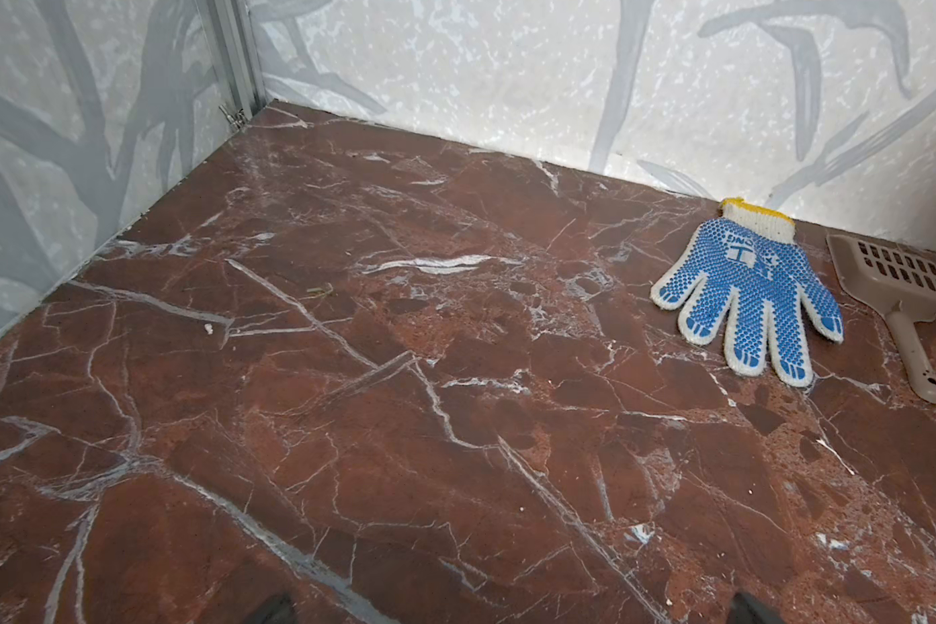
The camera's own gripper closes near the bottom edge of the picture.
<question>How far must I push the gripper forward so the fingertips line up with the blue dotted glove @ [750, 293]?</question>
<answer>Around 11.8 inches forward.</answer>
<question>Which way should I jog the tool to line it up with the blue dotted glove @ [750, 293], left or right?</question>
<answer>For the blue dotted glove @ [750, 293], it's right.</answer>
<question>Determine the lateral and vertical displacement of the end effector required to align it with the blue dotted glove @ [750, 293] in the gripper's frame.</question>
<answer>Go 8.1 inches right and 1.5 inches down.</answer>
